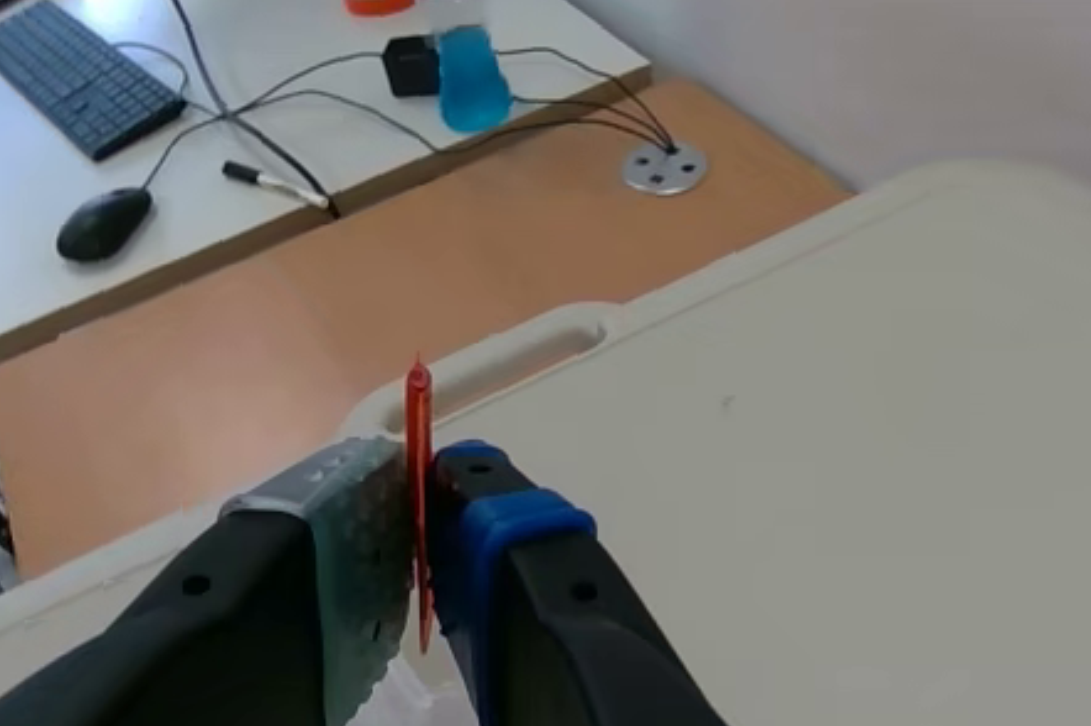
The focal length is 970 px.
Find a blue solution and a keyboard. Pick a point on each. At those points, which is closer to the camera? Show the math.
Blue solution: at (475, 90), depth ≈ 90.1 cm
Keyboard: at (72, 77), depth ≈ 107.3 cm
Depths: 90.1 < 107.3
Answer: blue solution
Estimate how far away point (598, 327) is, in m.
0.424
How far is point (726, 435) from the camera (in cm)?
37.6
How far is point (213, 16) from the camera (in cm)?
114.7
